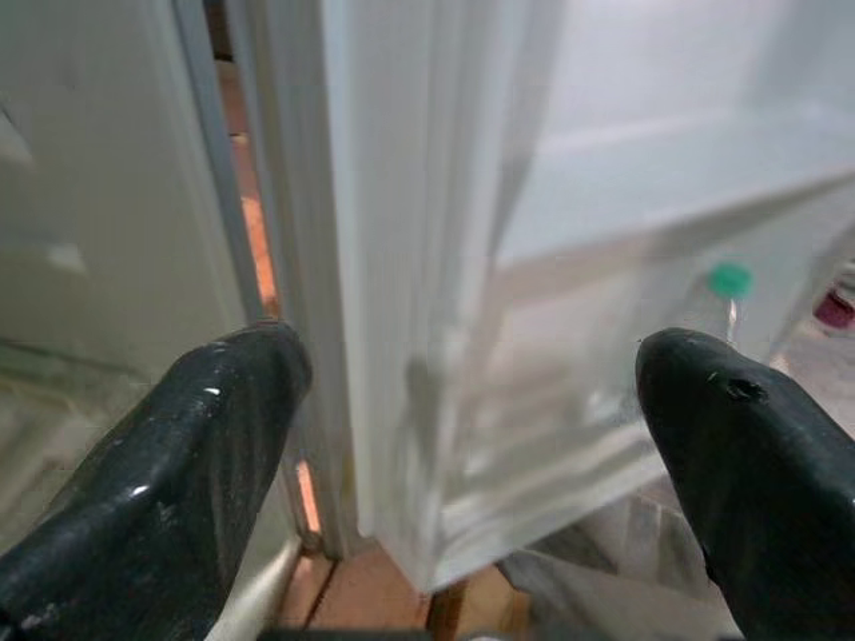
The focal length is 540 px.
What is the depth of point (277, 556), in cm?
52.6
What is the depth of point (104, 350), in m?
0.351
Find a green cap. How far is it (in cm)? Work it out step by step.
Pixel: (728, 279)
Edges: (727, 298), (732, 264)
Span in the image = √((732 - 727)² + (298 - 264)²) = 34 px
Real span ≈ 2.9 cm
Distance from the camera = focal length · real span / span in the image = 540 · 2.9 / 34 = 46.1 cm
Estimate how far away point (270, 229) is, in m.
0.270
